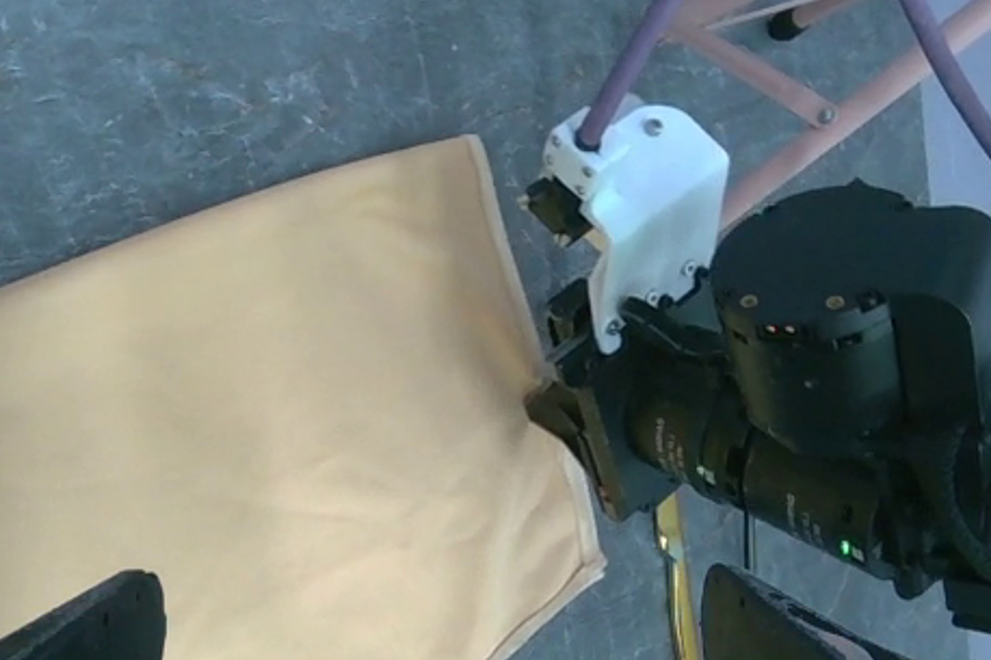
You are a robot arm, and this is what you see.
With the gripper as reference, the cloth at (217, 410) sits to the left.
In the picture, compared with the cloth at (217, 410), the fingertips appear lower.
